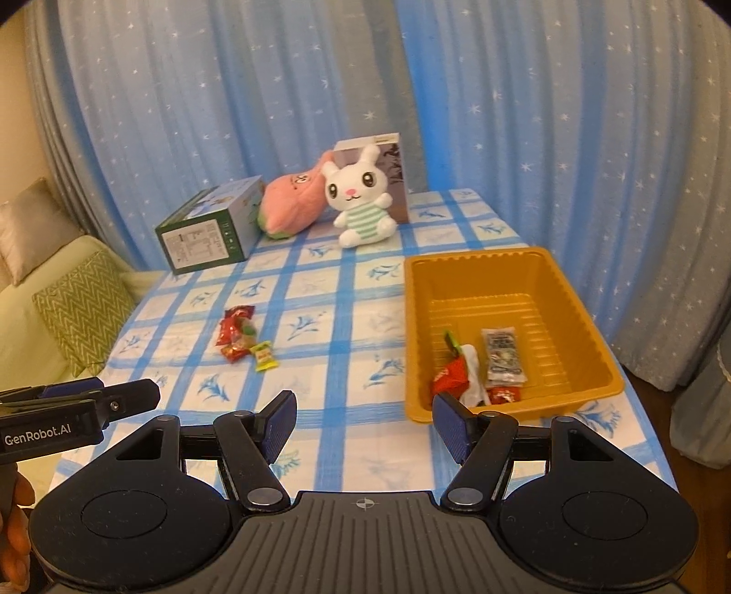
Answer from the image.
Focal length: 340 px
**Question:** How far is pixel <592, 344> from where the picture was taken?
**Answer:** roughly 0.308m

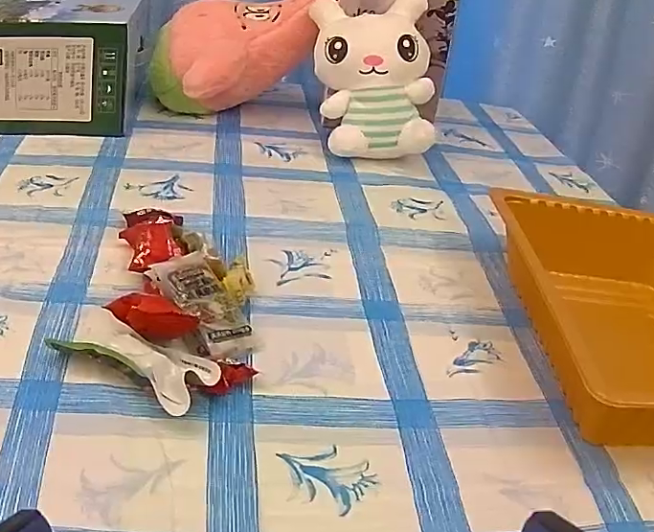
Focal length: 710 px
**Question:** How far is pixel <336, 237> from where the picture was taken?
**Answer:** roughly 0.638m

